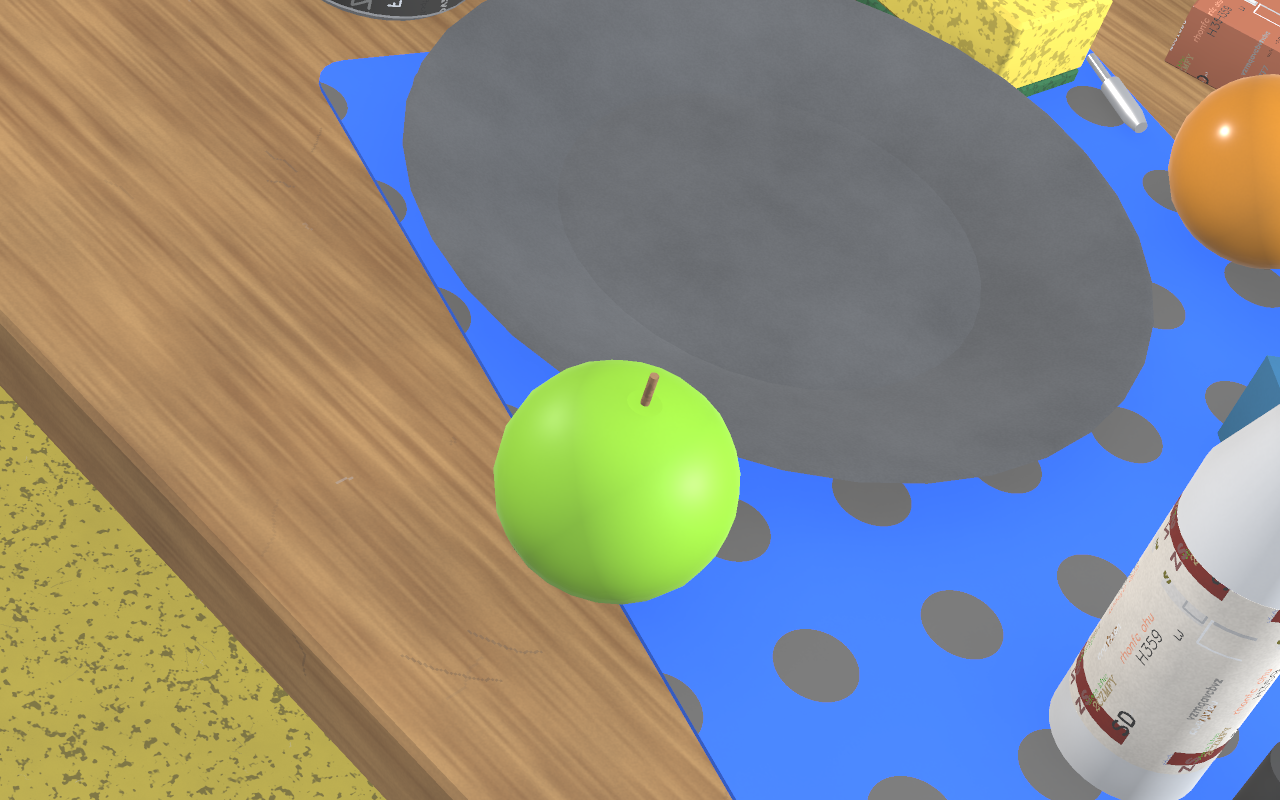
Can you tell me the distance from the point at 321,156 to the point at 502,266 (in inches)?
3.30

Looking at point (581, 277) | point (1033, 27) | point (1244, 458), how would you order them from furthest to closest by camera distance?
point (1033, 27) > point (581, 277) > point (1244, 458)

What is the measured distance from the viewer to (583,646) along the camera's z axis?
0.56m

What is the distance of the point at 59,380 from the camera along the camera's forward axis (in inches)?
23.04

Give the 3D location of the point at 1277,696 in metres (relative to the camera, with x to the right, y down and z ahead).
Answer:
(0.187, 0.087, 0.613)

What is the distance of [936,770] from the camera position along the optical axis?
1.844 feet

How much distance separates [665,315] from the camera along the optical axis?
0.66 metres

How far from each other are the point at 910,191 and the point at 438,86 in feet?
0.56

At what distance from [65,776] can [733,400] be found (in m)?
0.91

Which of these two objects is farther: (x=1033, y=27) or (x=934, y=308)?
(x=1033, y=27)

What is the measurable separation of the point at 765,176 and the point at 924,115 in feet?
0.25

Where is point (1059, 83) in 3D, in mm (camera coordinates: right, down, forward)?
(163, -123, 813)

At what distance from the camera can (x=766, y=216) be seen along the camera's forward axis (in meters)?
0.71

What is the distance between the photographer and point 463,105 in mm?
687

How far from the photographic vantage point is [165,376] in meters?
0.59

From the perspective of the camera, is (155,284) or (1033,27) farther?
(1033,27)

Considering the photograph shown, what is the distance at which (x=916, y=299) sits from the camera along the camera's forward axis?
2.280 ft
